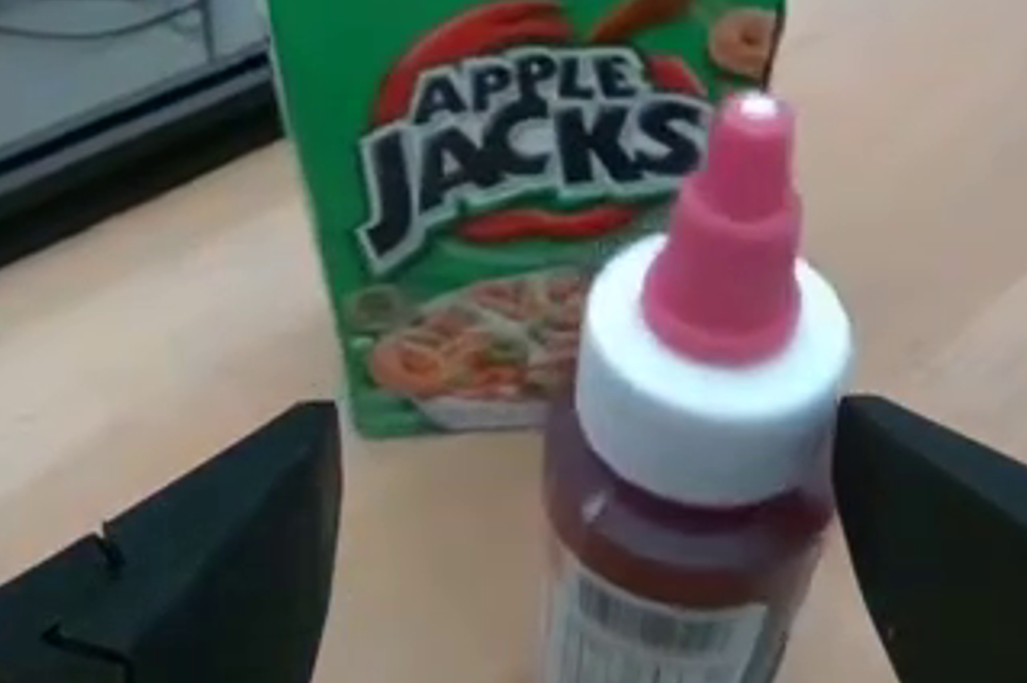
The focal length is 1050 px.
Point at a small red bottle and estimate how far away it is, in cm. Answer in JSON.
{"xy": [697, 507], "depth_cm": 11.0}
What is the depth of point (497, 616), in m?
0.185
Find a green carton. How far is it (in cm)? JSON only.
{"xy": [526, 82], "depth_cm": 15.7}
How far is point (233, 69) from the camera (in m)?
0.281
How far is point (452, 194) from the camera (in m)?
0.171
